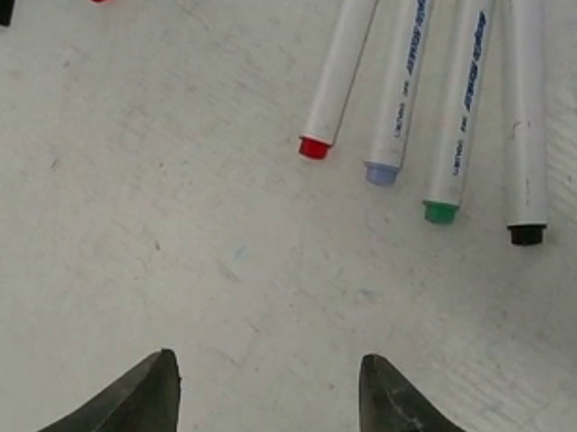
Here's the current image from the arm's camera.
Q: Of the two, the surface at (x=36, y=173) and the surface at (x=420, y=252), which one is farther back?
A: I'd go with the surface at (x=36, y=173).
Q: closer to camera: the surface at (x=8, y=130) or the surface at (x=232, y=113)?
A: Closer: the surface at (x=232, y=113)
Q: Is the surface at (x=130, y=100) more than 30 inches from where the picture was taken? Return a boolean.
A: false
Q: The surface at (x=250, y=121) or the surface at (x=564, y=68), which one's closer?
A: The surface at (x=564, y=68) is closest.
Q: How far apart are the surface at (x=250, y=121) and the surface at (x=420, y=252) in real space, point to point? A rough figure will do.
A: ~3 inches
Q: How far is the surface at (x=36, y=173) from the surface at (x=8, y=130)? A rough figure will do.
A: Looks like 1 inch.
